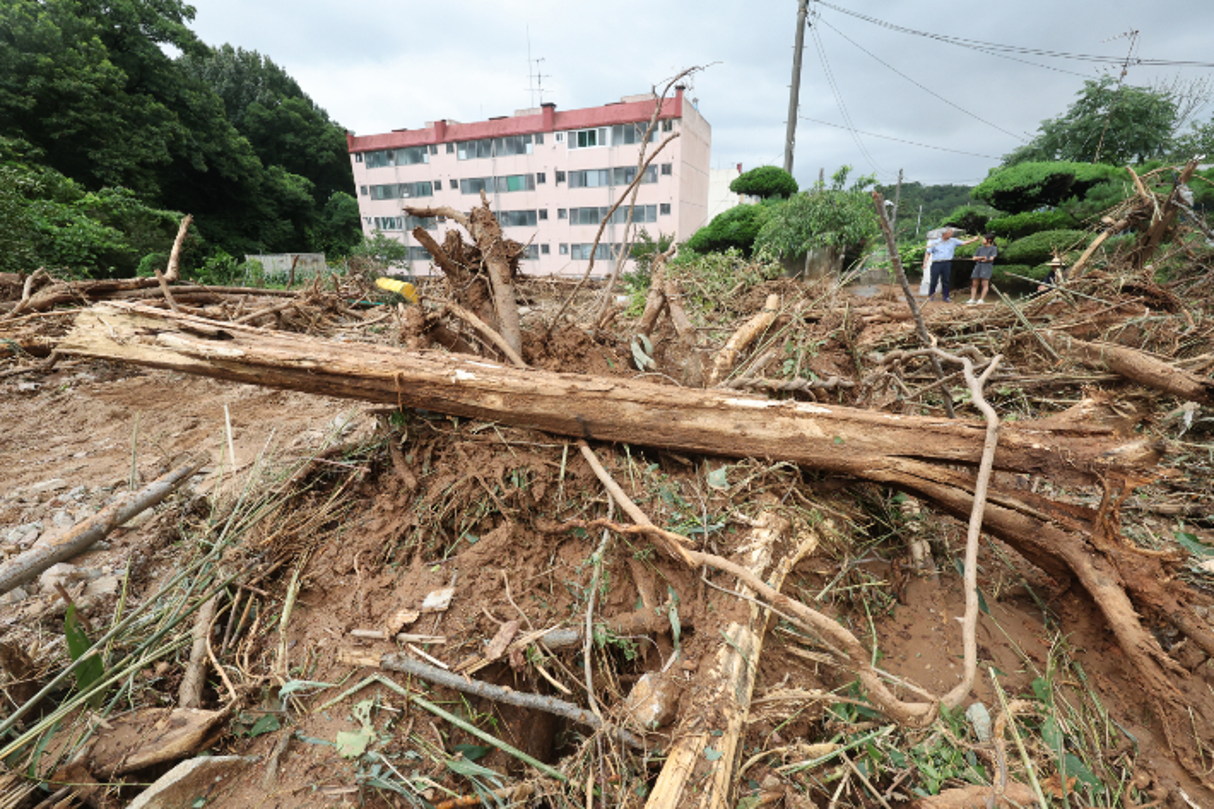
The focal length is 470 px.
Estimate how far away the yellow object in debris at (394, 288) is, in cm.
254.9
